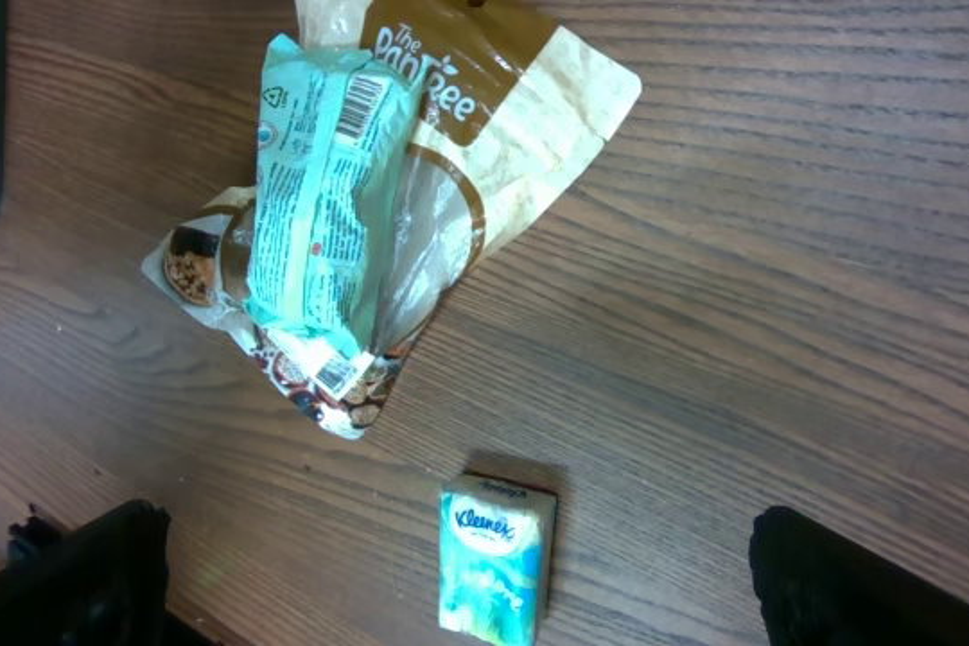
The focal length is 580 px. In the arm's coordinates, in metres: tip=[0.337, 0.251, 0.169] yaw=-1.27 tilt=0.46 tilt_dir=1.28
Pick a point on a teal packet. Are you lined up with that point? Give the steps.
Teal packet: pixel (338, 99)
Spot straight below the gripper: (630, 334)
Offset right in the image ≈ -0.110 m
Offset up in the image ≈ 0.097 m
Image right, in the arm's axes = (cos(yaw), sin(yaw)) = (cos(-1.27), sin(-1.27)) = (0.296, -0.955)
Image up, in the arm's axes = (-sin(yaw), cos(yaw)) = (0.955, 0.296)
Move = offset right · image right + offset up · image up = -0.110 · (0.296, -0.955) + 0.097 · (0.955, 0.296) = (0.060, 0.134) m
New position = tip + move = (0.337, 0.251) + (0.060, 0.134) = (0.397, 0.385) m
Distance to move = √(0.060² + 0.134²) = 0.147 m
Lined up (within 0.02 m)? 0.147 ≥ 0.02, so no
